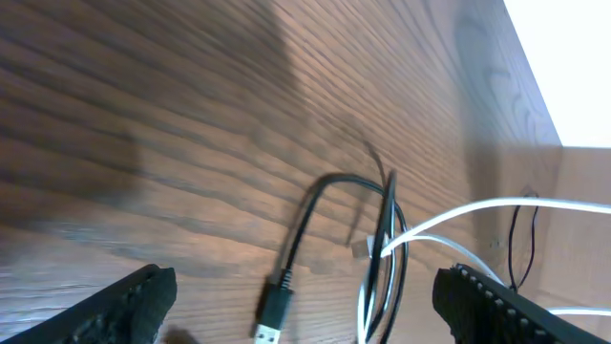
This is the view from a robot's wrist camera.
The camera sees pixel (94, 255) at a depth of 0.11 metres.
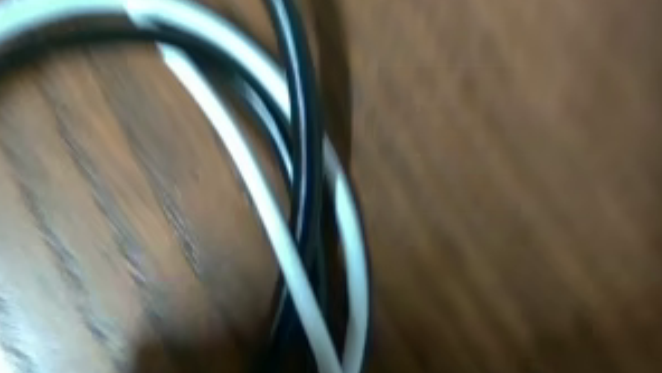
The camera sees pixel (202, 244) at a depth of 0.12 metres.
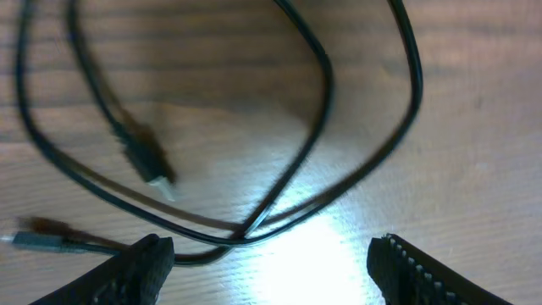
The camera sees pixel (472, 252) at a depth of 0.16 metres.
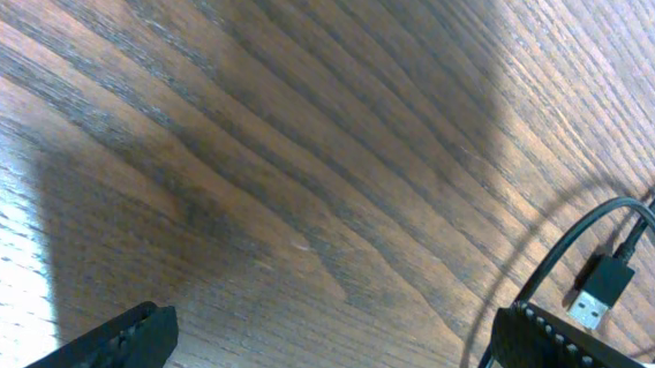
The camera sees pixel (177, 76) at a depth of 0.10 metres.
